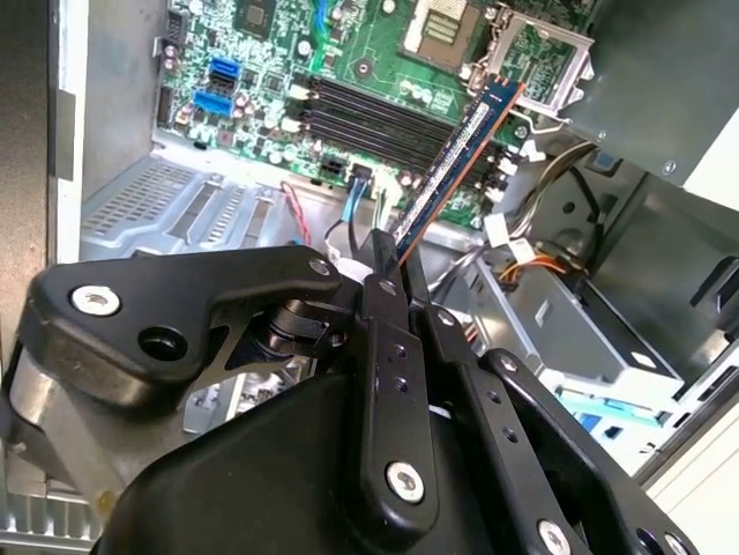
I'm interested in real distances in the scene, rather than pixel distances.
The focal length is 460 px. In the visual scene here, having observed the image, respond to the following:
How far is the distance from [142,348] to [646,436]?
290 mm

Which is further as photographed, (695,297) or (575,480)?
(695,297)

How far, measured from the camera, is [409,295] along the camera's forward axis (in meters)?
0.134

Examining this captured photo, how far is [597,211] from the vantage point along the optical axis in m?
0.365

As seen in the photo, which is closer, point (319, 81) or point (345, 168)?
point (319, 81)

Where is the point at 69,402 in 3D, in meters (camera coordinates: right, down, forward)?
(-0.044, 0.018, 0.066)

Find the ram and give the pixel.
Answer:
(462,152)

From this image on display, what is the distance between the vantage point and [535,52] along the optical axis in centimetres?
29.5

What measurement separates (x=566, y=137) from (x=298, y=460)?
0.327 metres

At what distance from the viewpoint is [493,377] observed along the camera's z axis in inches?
3.96

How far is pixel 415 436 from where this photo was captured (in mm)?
74

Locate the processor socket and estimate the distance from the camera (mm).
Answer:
(445, 28), 285 mm

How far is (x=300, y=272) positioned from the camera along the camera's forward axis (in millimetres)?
106

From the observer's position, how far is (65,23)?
143 mm

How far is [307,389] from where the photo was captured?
0.268ft

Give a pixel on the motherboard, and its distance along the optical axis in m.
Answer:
(348, 52), 0.289 m

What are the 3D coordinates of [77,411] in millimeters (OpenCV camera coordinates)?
(-42, 20, 66)

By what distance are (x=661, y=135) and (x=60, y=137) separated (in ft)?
0.838

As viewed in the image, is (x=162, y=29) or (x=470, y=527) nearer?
(x=470, y=527)

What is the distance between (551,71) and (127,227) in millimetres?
276
